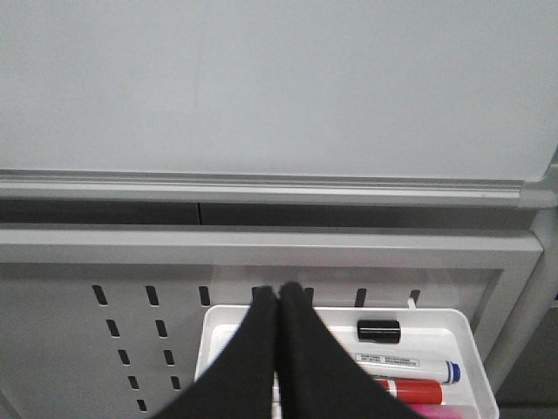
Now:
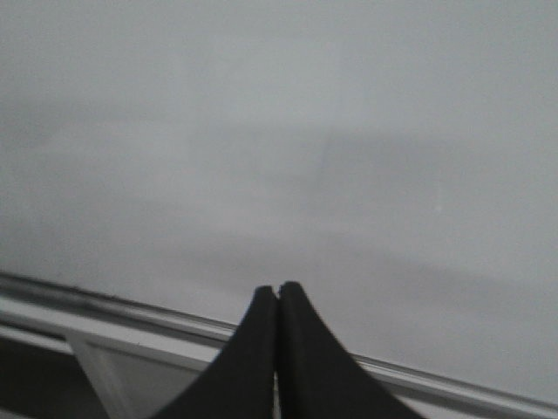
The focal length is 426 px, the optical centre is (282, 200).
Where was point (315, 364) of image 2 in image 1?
on the gripper
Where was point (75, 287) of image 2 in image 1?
out of view
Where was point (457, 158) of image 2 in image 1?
out of view
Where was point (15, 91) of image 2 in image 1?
out of view
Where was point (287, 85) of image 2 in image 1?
out of view
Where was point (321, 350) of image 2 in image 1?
on the gripper
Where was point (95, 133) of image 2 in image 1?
out of view
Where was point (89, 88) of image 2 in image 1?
out of view
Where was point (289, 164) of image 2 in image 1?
out of view
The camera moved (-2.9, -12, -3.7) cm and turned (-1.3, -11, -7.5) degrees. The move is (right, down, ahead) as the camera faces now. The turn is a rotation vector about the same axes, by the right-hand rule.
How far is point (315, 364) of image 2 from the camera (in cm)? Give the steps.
In image 1: it moves with the camera, so can't triangulate
Depth ≈ 7.6 cm
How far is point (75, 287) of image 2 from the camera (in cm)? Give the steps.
In image 1: out of view, so can't triangulate
Depth ≈ 33.3 cm
